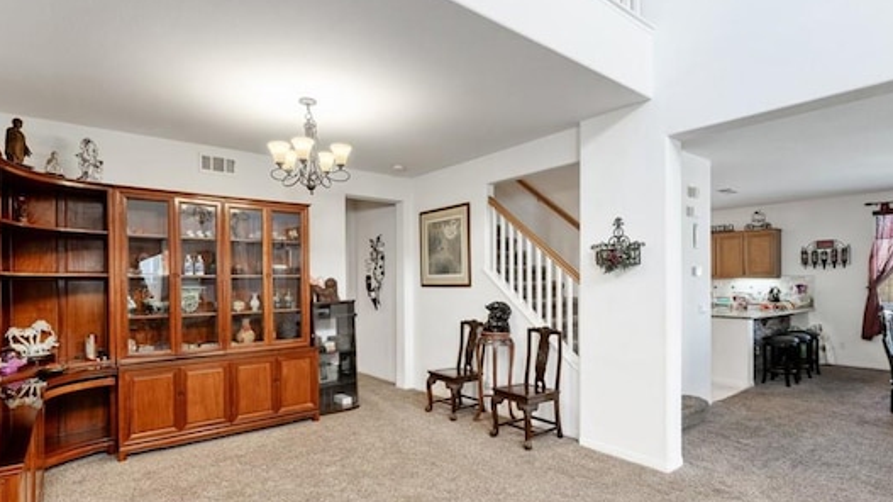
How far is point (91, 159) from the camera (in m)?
3.953
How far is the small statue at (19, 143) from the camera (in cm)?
331.8
